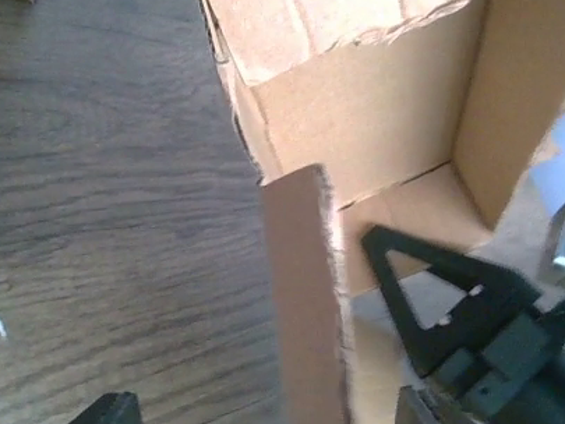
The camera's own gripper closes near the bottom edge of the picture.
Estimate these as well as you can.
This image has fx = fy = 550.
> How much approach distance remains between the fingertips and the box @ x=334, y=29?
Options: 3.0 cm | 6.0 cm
6.0 cm
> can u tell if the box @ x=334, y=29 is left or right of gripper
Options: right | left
right
